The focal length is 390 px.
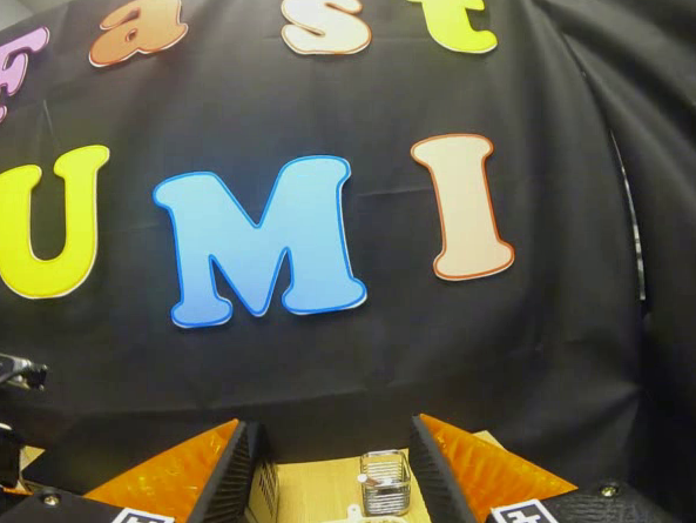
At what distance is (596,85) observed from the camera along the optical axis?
652 mm

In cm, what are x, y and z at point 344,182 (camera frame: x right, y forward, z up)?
(-0.5, 62.8, 15.2)

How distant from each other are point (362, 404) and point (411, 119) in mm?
602

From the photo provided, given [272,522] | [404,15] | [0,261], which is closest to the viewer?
[272,522]

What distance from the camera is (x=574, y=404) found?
2.221 feet

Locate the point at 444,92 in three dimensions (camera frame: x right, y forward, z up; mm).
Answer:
(197, 661, 380)

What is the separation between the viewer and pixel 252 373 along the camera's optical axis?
60.7 cm

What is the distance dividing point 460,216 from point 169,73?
25.12 inches

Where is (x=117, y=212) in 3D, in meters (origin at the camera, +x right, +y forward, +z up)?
(-0.404, 0.569, 0.102)

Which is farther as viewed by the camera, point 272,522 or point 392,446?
point 392,446

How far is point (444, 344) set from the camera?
0.654 m

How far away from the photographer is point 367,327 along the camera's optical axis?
2.081ft

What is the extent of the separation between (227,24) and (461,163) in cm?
58.2

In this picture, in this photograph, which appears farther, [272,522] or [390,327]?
[390,327]

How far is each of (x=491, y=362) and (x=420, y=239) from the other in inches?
12.13

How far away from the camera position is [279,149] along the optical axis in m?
0.612

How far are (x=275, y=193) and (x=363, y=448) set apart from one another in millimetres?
562

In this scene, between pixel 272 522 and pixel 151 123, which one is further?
pixel 151 123

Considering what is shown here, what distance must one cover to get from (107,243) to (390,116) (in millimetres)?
575

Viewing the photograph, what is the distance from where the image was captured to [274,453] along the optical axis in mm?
621

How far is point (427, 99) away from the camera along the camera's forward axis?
65.5 centimetres

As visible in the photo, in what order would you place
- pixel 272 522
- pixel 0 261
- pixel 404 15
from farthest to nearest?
pixel 404 15 → pixel 0 261 → pixel 272 522

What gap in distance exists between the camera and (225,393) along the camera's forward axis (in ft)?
1.968
